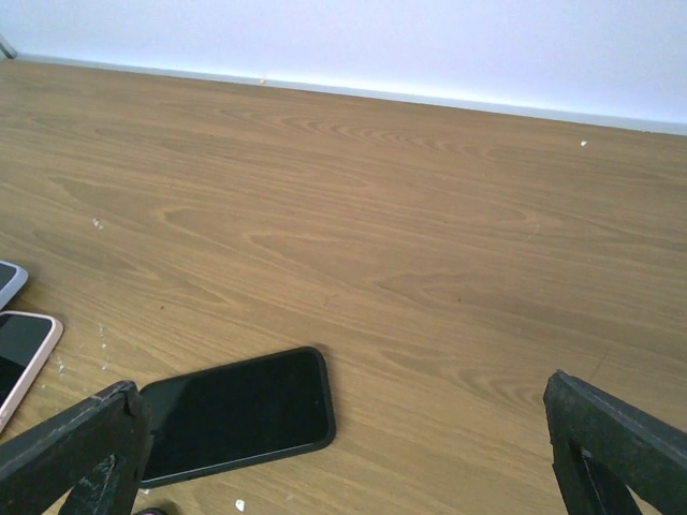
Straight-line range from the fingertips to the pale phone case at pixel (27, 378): 373 mm.
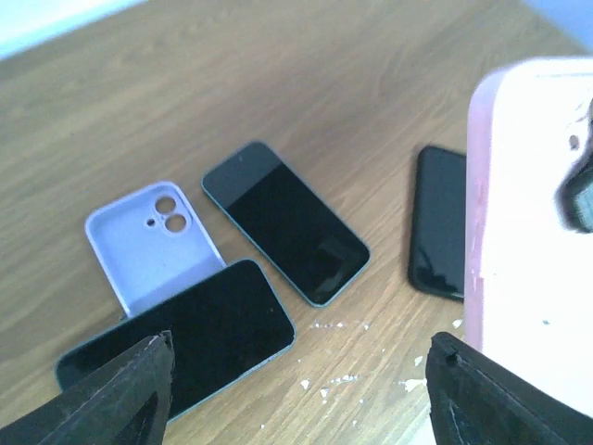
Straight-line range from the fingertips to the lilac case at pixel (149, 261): 209 mm.
